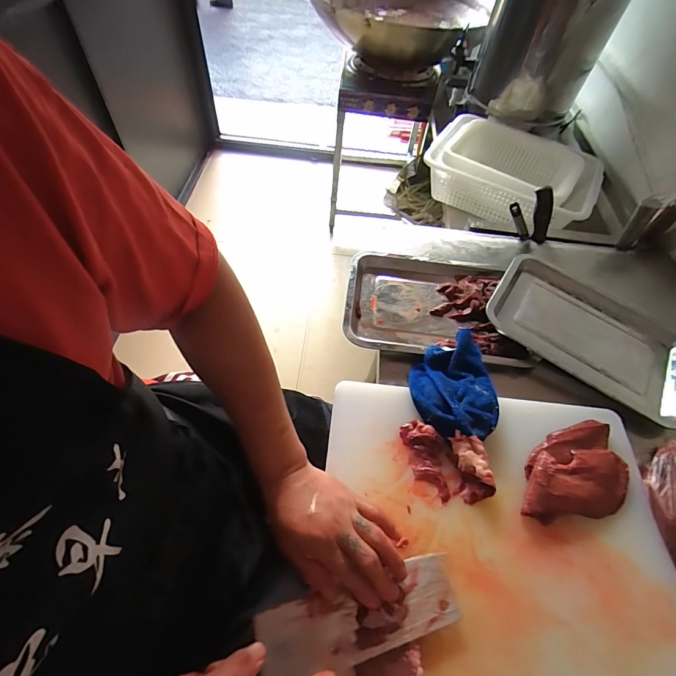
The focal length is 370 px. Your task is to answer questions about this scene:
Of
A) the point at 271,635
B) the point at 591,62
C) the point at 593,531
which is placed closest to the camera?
the point at 271,635

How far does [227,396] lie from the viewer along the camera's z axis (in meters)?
0.398

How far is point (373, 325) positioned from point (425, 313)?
0.308ft

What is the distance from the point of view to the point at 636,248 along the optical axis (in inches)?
29.92

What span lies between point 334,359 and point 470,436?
1062mm

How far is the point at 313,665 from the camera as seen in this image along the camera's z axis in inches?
13.36

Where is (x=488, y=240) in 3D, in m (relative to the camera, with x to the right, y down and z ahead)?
(0.302, -0.196, 0.745)

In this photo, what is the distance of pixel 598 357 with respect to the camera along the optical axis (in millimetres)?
581

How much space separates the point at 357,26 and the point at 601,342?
1.181m

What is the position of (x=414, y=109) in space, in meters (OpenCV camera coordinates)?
(0.273, -0.818, 1.329)

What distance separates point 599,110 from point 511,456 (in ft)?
3.583

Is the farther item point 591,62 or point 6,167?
point 591,62

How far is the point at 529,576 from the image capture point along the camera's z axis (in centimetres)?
39.9

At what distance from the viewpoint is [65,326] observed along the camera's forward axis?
0.207 m

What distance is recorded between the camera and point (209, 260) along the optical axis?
33.6 cm

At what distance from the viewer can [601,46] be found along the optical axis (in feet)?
2.926

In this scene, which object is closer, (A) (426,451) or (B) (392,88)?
(A) (426,451)

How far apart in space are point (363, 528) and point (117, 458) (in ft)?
0.795

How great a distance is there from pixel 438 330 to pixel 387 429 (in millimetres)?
199

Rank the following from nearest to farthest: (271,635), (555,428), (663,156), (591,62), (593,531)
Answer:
(271,635)
(593,531)
(555,428)
(663,156)
(591,62)

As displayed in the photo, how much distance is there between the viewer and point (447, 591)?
383mm

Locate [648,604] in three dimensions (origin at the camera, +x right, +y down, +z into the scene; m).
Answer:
(0.330, 0.283, 0.394)

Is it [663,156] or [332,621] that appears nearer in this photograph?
[332,621]
